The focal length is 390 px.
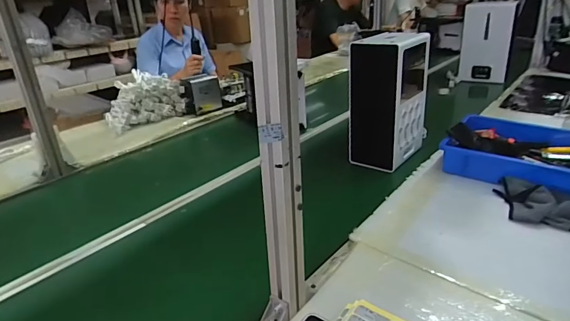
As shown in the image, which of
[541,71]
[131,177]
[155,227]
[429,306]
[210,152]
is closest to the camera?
[429,306]

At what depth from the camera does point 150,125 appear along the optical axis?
1.521 meters

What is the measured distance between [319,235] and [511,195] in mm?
711

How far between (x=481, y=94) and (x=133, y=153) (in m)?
1.625

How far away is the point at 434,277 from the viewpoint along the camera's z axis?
2.220 ft

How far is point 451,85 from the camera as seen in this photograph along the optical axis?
74.92 inches

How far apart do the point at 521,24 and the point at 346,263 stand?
2.248 m

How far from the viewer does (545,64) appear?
207.9 cm

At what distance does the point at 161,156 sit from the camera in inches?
51.69

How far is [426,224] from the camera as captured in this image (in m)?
0.846

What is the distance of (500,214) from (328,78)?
4.371 ft

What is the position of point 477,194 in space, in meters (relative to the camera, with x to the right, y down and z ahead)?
(0.470, 0.083, 0.957)

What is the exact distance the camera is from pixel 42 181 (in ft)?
3.720

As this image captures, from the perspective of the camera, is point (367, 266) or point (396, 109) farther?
point (396, 109)

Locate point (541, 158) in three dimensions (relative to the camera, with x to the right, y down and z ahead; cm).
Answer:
(71.9, -0.6, 109.9)

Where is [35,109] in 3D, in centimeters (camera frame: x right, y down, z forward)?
(-68.5, -14.0, 107.9)

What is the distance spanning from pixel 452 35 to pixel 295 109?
247.8 cm

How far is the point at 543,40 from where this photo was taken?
83.10 inches

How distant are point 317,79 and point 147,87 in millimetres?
930

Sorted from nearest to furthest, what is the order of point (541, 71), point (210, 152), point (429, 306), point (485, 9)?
point (429, 306) < point (210, 152) < point (485, 9) < point (541, 71)

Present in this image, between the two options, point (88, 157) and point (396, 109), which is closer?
point (396, 109)

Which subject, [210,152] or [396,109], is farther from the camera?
[210,152]

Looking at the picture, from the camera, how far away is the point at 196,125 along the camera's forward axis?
5.012ft
